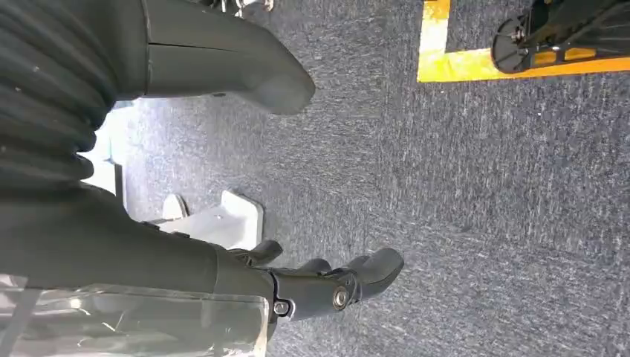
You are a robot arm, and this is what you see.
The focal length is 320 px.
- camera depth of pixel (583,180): 60.4 cm
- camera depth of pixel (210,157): 179.4 cm
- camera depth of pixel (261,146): 140.7 cm
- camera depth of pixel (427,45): 80.9 cm
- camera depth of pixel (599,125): 58.0 cm
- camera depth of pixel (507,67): 66.9 cm
